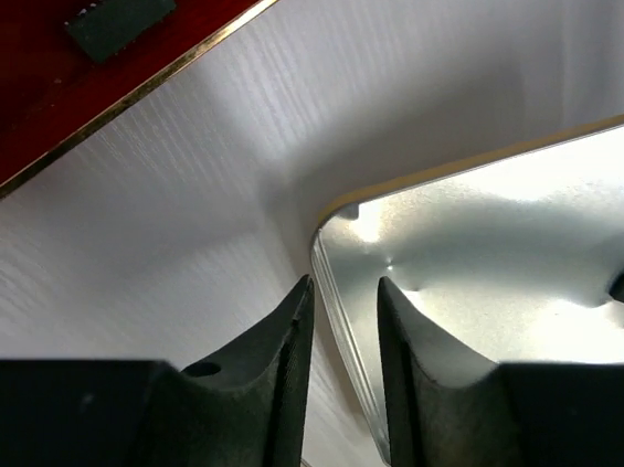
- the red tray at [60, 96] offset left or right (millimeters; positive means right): -74
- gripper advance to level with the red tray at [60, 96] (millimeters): 18
